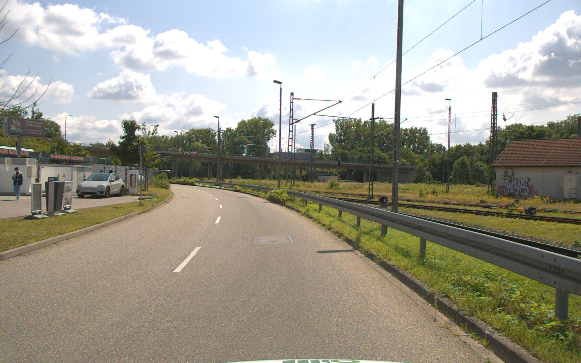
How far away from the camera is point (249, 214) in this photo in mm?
21362

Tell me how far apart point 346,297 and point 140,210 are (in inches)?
708

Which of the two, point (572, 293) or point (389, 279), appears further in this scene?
point (389, 279)

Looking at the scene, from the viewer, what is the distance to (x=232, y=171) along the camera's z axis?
66.5 m

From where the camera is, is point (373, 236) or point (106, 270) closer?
point (106, 270)

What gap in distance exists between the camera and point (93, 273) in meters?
8.14

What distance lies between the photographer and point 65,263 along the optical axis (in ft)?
29.6

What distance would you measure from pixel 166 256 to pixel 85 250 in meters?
2.20

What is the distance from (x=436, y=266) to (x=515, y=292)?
1.74 m

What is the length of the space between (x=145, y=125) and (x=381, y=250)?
39.4m

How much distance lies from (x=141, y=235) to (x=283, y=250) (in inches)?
194

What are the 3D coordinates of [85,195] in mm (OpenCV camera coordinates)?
(-13810, 1044, 32107)

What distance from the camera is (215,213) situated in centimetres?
2222

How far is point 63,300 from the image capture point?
622cm

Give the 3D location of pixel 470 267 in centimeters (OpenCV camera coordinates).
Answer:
(262, 127, 732)

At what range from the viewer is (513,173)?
5291 centimetres

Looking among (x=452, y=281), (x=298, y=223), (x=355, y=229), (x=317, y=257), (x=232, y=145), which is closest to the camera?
(x=452, y=281)

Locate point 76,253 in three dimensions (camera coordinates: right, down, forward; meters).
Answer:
(-4.63, 1.51, 10.33)

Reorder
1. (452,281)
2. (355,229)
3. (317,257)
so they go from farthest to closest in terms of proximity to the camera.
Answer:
1. (355,229)
2. (317,257)
3. (452,281)

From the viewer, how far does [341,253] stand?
10254 millimetres

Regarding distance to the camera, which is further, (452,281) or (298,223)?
(298,223)

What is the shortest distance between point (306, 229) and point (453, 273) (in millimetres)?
8735

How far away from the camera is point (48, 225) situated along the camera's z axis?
47.2 feet
